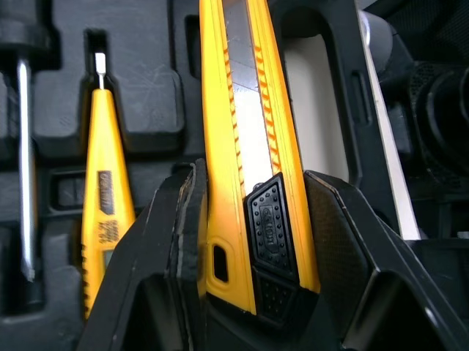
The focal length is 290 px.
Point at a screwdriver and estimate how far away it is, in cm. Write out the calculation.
Location: (108, 208)
Edges: (86, 184), (129, 186)
Span in the image = √((129 − 86)² + (186 − 184)²) = 43 px
Physical span ≈ 1.4 cm
Distance = focal length × physical span / span in the image = 290 × 1.4 / 43 = 9.4 cm
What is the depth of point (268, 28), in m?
0.110
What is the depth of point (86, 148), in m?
0.099
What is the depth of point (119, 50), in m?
0.106
